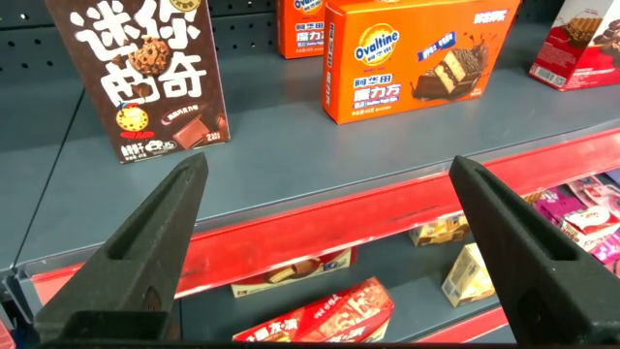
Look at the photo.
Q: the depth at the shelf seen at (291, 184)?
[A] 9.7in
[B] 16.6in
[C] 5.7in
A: [A]
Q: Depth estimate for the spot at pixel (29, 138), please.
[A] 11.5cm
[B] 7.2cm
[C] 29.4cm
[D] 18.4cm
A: [C]
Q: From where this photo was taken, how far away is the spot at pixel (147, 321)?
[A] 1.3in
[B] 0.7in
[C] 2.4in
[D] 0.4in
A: [C]
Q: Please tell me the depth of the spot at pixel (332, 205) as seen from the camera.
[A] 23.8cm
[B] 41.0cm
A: [A]
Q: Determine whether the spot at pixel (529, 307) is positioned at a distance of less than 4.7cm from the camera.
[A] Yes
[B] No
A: [B]
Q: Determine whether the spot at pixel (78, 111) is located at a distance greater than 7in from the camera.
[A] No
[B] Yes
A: [B]
